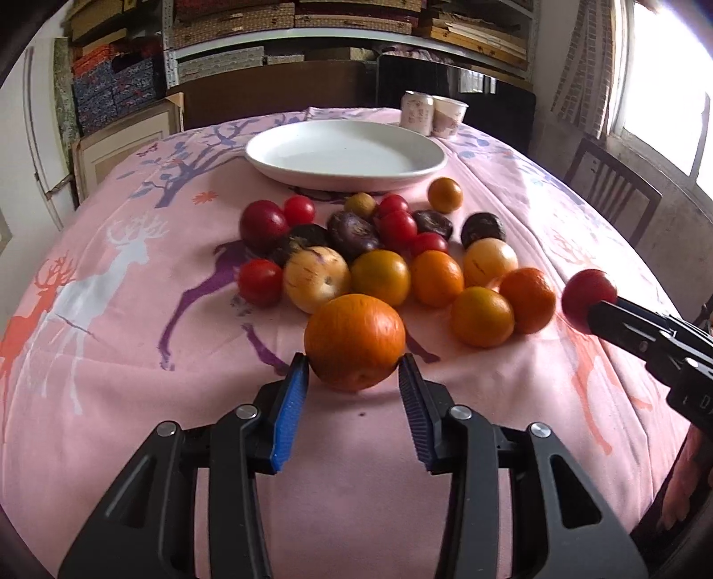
**Suppose the plum and the big orange at (x=354, y=340) swapped positions. From the camera's view, which side of the plum would the big orange at (x=354, y=340) sit on, right or left?**
right

**Were the plum exchanged with an item placed at the very middle of the picture, in which direction, left or right, would the plum be carried?**
left

